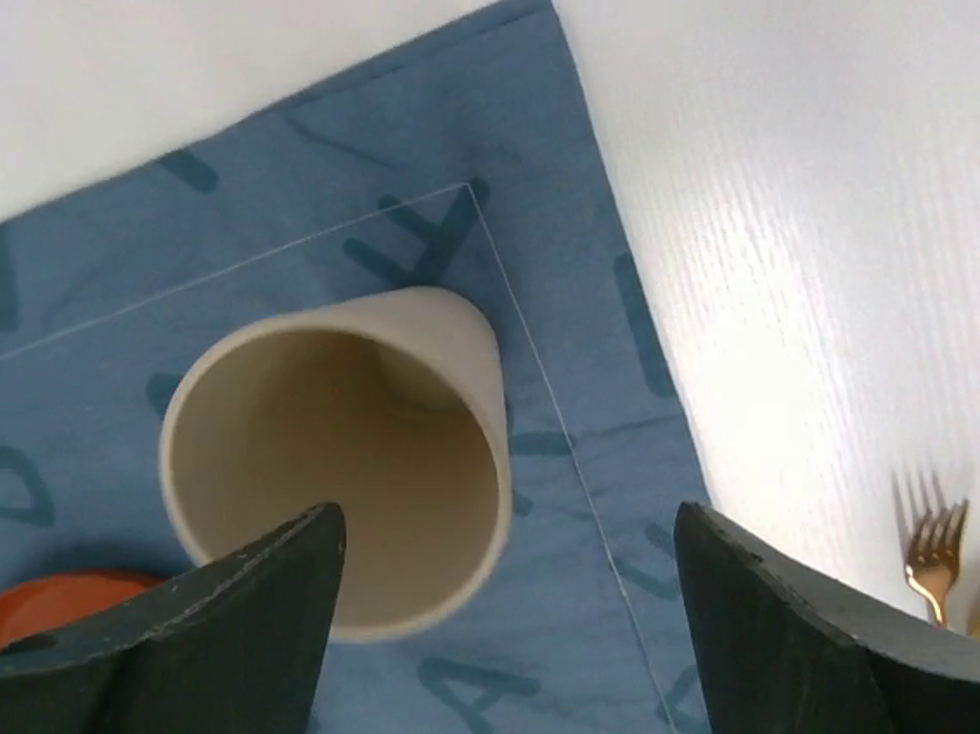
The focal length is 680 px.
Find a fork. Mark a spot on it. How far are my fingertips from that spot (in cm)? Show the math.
Where the fingertips would meet: at (507, 513), depth: about 14.9 cm
Fork: at (937, 535), depth: about 29.9 cm
Forward = object depth - fingertip depth = 29.9 - 14.9 = 15.0 cm
Right of the fingertips: about 18.8 cm
Down from the fingertips: about 3.1 cm
Straight-line distance = sqrt(forward^2 + right^2 + down^2) = sqrt(15.0^2 + 18.8^2 + 3.1^2) = 24.2 cm
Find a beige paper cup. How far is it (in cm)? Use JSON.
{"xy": [364, 405], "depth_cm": 27.1}
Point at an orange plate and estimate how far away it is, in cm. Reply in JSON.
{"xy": [45, 605], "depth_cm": 32.7}
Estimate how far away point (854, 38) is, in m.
0.24
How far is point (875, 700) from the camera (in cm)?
6.8
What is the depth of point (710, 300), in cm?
27.1
